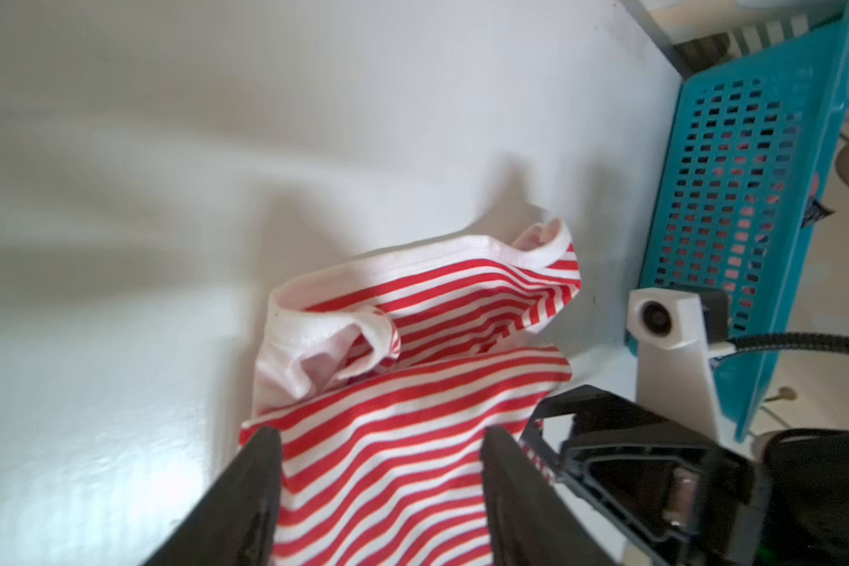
**Question:** How far is the teal basket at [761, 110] laterally from where the fingertips are in cm? Roughly is fine. Reply in plain English.
**Answer:** Seen from the wrist camera, the teal basket is offset from the fingertips by 33 cm to the right.

**Question:** how much further forward from fingertips to the striped cloth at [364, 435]
Use cm. Roughly is fine. Reply in plain English.
**Answer:** In the pointing direction, the distance still to close between the jaws and the striped cloth is 3 cm.

**Question:** Is the gripper going to be short of the teal basket even after moving 44 cm in the direction it points?
**Answer:** no

